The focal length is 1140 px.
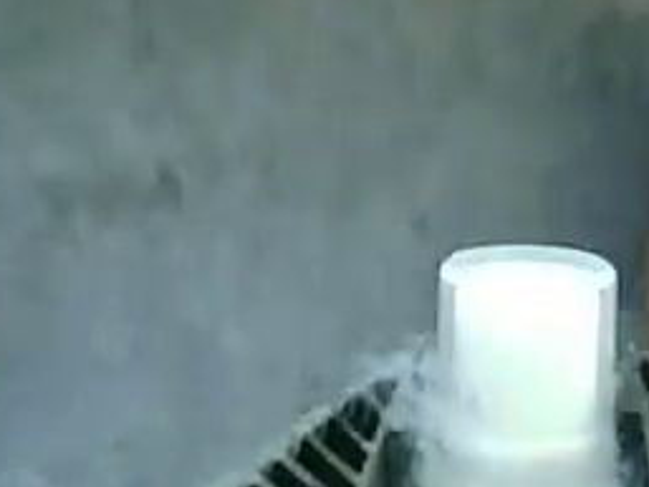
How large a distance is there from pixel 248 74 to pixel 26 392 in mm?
118

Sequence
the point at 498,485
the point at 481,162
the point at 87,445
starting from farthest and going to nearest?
the point at 481,162
the point at 87,445
the point at 498,485

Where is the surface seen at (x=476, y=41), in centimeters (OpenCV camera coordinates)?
(4.9, -6.7, 37.2)

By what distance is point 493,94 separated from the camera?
0.362 meters

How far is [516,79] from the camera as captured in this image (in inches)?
14.34

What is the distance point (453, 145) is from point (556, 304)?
0.245 m

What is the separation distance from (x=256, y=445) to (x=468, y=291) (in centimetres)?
20.8

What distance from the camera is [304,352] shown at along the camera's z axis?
1.067ft

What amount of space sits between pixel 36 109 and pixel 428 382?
0.270 meters

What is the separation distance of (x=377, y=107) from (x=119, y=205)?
0.084 meters

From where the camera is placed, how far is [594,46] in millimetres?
368

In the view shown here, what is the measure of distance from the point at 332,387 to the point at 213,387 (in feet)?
0.106

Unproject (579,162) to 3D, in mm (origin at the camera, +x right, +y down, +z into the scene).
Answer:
(79, -25, 349)

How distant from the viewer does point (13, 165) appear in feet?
1.173

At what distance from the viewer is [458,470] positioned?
4.62 inches

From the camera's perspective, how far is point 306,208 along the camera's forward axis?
1.136ft

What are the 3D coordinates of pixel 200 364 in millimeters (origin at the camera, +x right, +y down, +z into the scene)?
(-34, 34, 325)

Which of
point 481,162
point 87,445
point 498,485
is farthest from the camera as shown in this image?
point 481,162

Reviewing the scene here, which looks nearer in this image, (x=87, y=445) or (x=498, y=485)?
(x=498, y=485)

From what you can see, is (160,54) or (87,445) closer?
(87,445)

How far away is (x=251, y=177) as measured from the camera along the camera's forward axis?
1.156 feet

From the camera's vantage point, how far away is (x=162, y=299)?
1.100ft

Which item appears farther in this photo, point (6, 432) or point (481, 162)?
point (481, 162)
